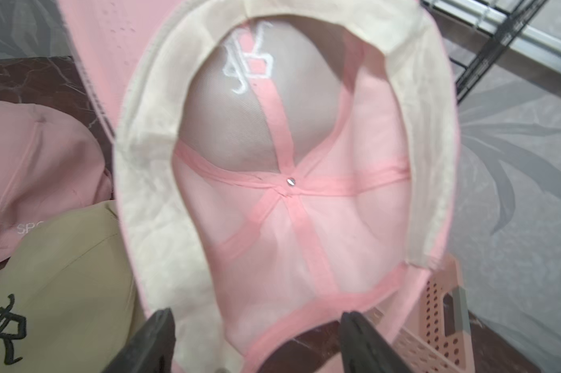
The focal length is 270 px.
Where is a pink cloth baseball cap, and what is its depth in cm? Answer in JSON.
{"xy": [265, 67], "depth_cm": 17.1}
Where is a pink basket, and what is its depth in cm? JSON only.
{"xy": [441, 338], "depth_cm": 38.9}
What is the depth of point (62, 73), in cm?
58.8
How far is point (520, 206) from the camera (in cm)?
45.7
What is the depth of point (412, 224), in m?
0.146
